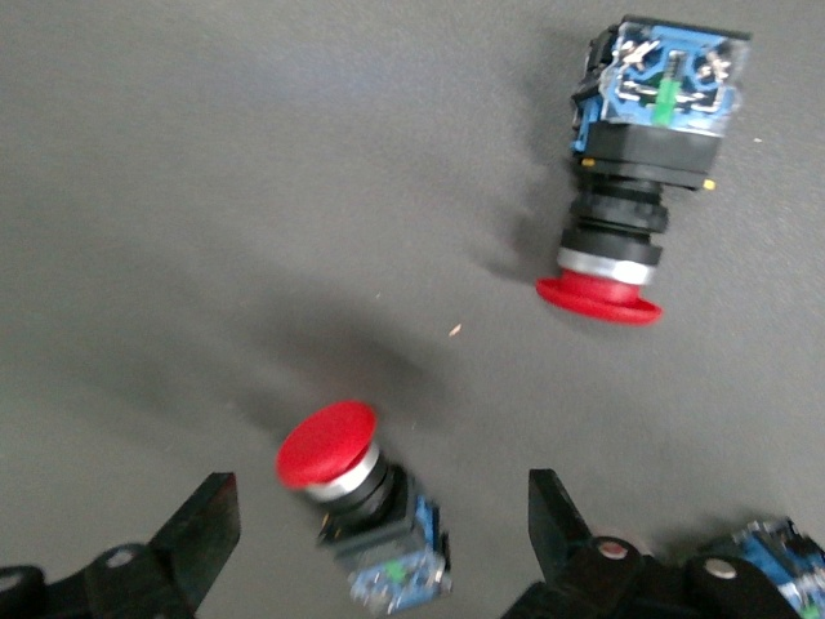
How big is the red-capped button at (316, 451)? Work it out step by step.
True span: about 3.6 cm
Edge pixels: (279, 476), (373, 414)
Apparent span = sqrt((373 - 279)^2 + (476 - 414)^2) = 113 px
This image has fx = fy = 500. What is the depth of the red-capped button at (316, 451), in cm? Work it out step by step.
Depth = focal length * true span / apparent span = 500 * 3.6 / 113 = 15.9 cm
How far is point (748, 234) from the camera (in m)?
0.17
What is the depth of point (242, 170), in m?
0.16
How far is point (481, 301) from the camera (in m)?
0.17
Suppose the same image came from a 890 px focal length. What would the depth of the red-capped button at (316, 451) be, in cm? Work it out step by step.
Depth = focal length * true span / apparent span = 890 * 3.6 / 113 = 28.4 cm
